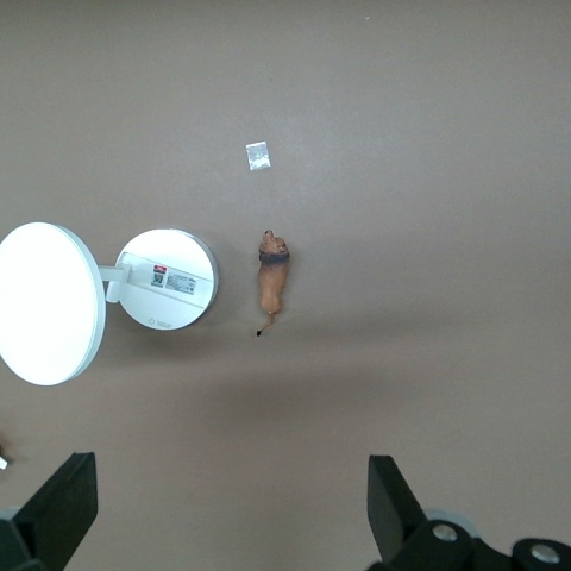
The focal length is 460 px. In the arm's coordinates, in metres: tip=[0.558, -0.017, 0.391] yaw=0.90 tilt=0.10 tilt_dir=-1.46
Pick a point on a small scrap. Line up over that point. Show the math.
Small scrap: at (258, 155)
Spot straight below the gripper: (275, 296)
Gap right in the image ≈ -0.020 m
Gap up in the image ≈ 0.160 m
Image right, in the arm's axes = (cos(yaw), sin(yaw)) = (cos(0.90), sin(0.90)) = (0.622, 0.783)
Image up, in the arm's axes = (-sin(yaw), cos(yaw)) = (-0.783, 0.622)
Move = gap right * image right + gap up * image up = -0.020 * (0.622, 0.783) + 0.160 * (-0.783, 0.622) = (-0.138, 0.084) m
Goal = tip + move = (0.558, -0.017) + (-0.138, 0.084) = (0.420, 0.067) m
Distance to move = sqrt((-0.138)^2 + 0.084^2) = 0.162 m
Already lined up (within 0.02 m)? 0.162 >= 0.02, so no
